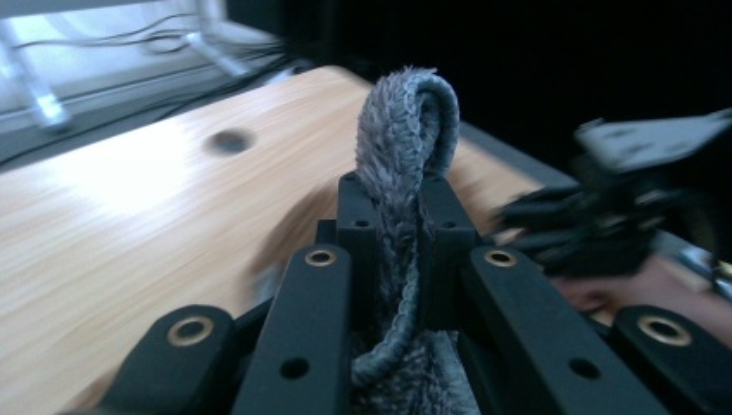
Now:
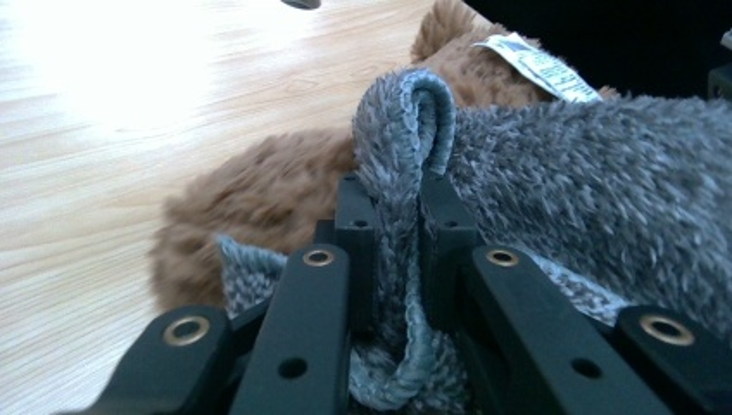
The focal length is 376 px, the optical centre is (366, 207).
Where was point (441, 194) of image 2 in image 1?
on the gripper
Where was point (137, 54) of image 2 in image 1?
[77, 251]
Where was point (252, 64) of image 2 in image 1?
[185, 232]
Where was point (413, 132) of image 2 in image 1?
moved
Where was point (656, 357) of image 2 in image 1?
on the gripper
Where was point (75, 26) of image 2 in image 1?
[20, 237]
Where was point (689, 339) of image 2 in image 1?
on the gripper
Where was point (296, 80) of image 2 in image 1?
[226, 238]
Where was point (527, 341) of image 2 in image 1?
on the gripper
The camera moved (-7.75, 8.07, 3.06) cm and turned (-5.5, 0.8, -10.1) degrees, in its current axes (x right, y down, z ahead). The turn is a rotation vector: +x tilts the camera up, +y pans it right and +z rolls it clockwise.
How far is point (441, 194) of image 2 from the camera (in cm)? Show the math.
In image 1: it moves with the camera, so can't triangulate
Estimated depth ≈ 10.0 cm
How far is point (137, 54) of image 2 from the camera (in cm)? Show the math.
In image 1: (77, 251)
Lens distortion: small
Without the rotation = (77, 251) rotated by (5.5, -0.8, 10.1) degrees = (69, 163)
Parallax in y = 163 - 54 = 109 px
Pixels from centre = 163 - 207 = -44 px
Depth = (focal length * move down - pixels from centre * move ahead) / parallax = (376 * 8.07 - (-44) * 3.06) / 109 = (3034.32 - (-134.64)) / 109 = 3168.96 / 109 = 29.1 cm
